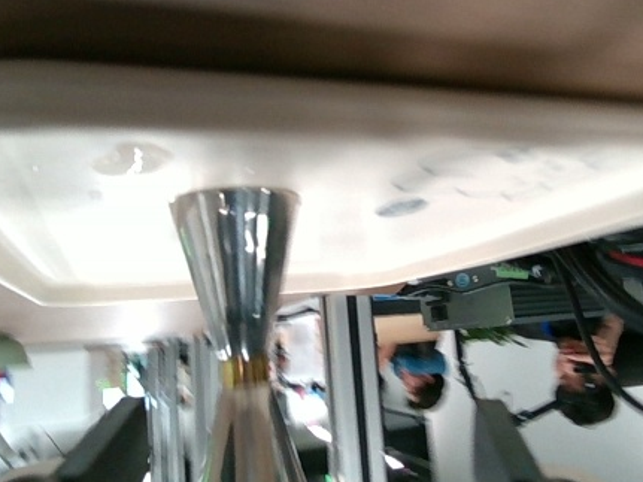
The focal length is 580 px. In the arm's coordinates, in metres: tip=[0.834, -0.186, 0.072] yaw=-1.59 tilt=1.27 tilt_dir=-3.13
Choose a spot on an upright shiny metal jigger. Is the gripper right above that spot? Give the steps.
Upright shiny metal jigger: pixel (236, 285)
Going straight down, the gripper lands at: (311, 435)
Error right in the image ≈ -0.017 m
Error up in the image ≈ 0.003 m
Image right, in the arm's axes = (cos(yaw), sin(yaw)) = (cos(-1.59), sin(-1.59)) = (-0.019, -1.000)
Image up, in the arm's axes = (-sin(yaw), cos(yaw)) = (1.000, -0.019)
Move = error right × image right + error up × image up = -0.017 × (-0.019, -1.000) + 0.003 × (1.000, -0.019) = (0.003, 0.017) m
Target = tip + move = (0.834, -0.186) + (0.003, 0.017) = (0.837, -0.169) m
Length of the move = √(0.003² + 0.017²) = 0.017 m
Lined up (within 0.02 m)? 0.017 < 0.02, so yes
